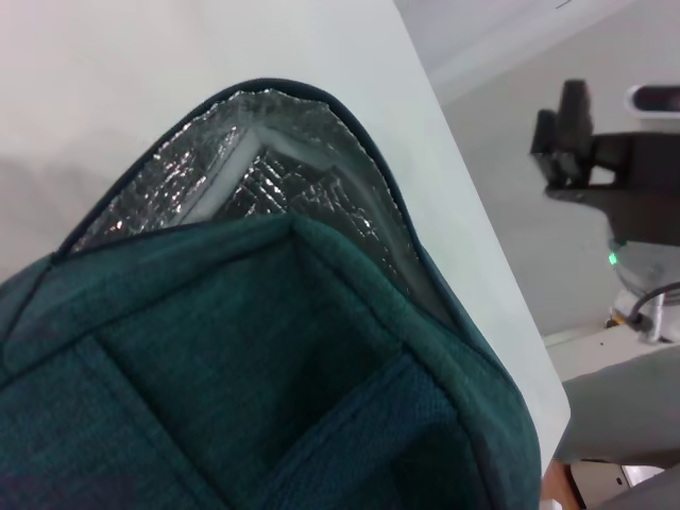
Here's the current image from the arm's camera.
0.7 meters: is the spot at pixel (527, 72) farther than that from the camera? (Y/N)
Y

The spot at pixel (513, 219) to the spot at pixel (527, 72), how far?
about 0.34 meters

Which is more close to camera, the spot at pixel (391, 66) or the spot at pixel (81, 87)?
the spot at pixel (81, 87)

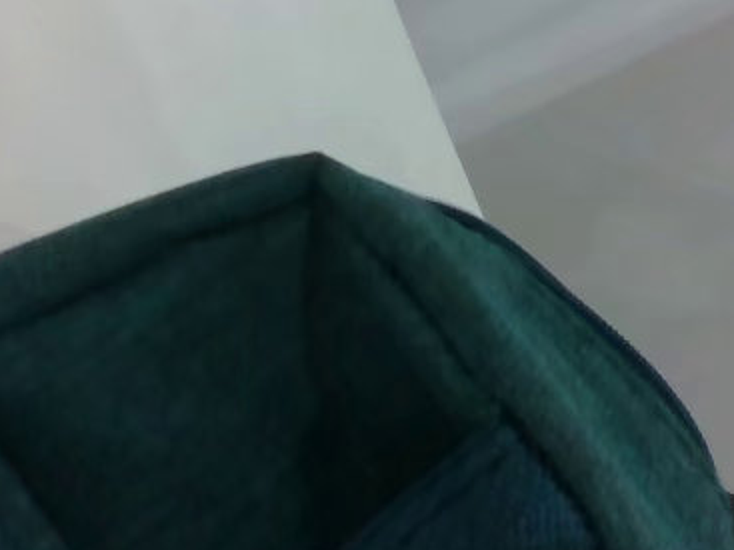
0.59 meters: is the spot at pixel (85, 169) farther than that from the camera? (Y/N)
N

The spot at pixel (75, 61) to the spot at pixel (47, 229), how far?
about 0.09 meters

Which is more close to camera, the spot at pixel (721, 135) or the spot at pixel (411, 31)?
the spot at pixel (411, 31)

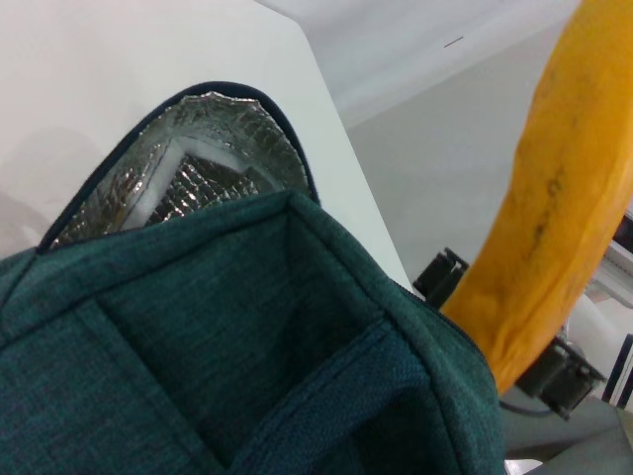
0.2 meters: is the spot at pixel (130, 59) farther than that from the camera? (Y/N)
Y

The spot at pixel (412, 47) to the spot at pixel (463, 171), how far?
about 0.48 meters

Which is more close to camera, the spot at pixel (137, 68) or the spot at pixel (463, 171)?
the spot at pixel (137, 68)

